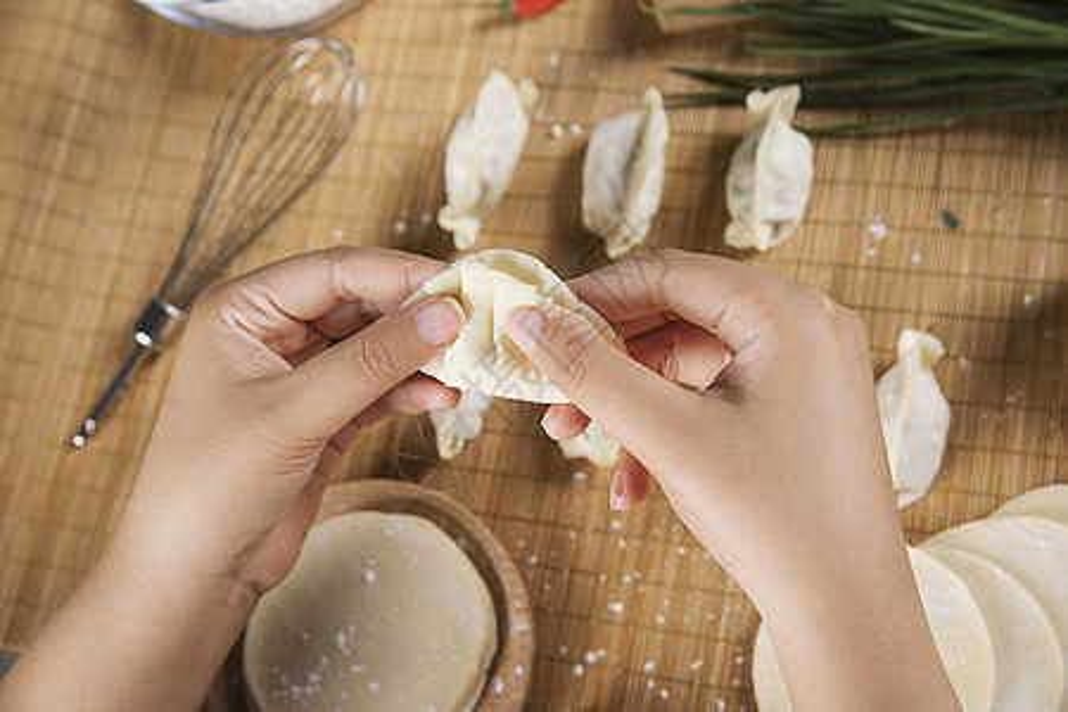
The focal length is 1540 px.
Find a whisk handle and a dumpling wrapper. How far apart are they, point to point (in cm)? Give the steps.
Whisk handle: at (145, 342), depth ≈ 71.3 cm
Dumpling wrapper: at (490, 319), depth ≈ 52.5 cm
Offset in the image plane ≈ 16.4 cm
Depth offset = 71.3 - 52.5 = 18.8 cm
Total distance = √(offset in the image plane² + depth offset²) = √(16.4² + 18.8²) = 24.9 cm
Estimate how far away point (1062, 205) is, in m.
0.68
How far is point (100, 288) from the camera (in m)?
0.74
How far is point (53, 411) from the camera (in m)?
0.72
